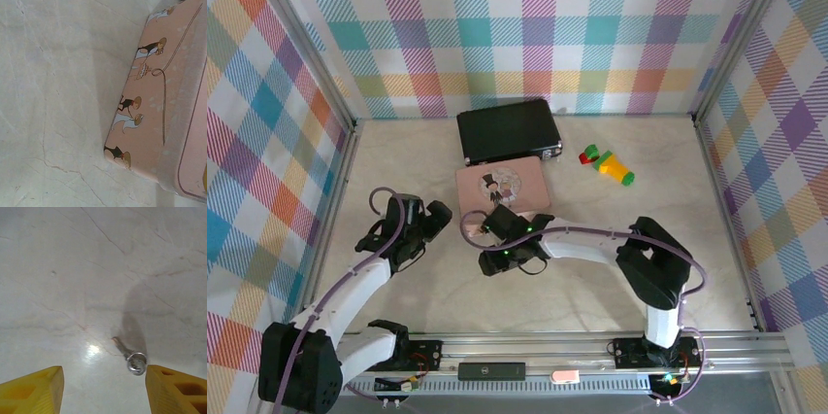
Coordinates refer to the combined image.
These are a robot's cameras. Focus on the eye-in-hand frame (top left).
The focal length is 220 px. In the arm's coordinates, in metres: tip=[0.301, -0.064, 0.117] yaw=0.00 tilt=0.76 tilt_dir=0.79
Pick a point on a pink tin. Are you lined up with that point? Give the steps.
Pink tin: pixel (206, 94)
Where the gripper would land if lowered straight down: (24, 139)
Error right in the picture ≈ 0.103 m
Error up in the picture ≈ 0.035 m
Picture right, in the arm's axes = (cos(yaw), sin(yaw)) = (cos(0.00), sin(0.00)) = (1.000, 0.000)
Picture up, in the arm's axes = (-sin(yaw), cos(yaw)) = (0.000, 1.000)
Move = error right × picture right + error up × picture up = 0.103 × (1.000, 0.000) + 0.035 × (0.000, 1.000) = (0.103, 0.035) m
Target = tip + move = (0.301, -0.064) + (0.103, 0.035) = (0.404, -0.029) m
Distance to move = √(0.103² + 0.035²) = 0.109 m
Lined up (within 0.02 m)? 0.109 ≥ 0.02, so no
